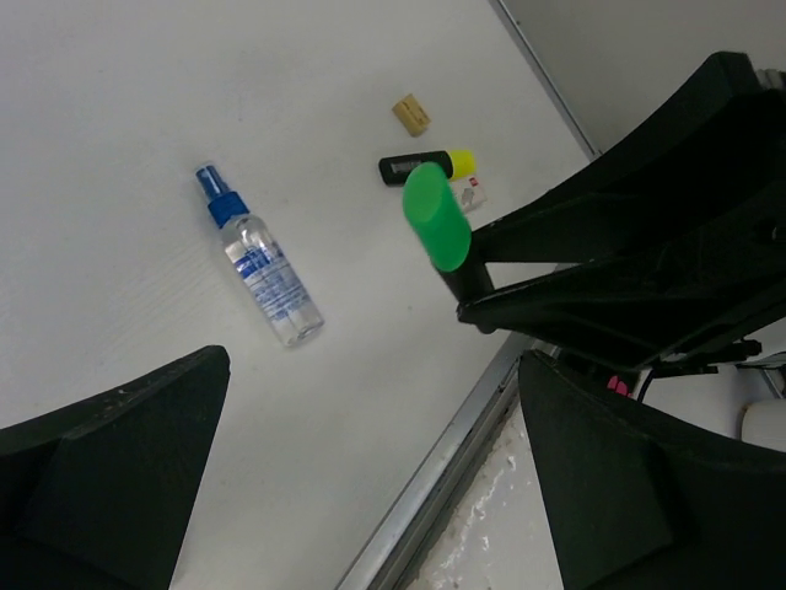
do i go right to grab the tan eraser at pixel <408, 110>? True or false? true
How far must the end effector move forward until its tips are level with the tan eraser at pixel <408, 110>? 32.9 cm
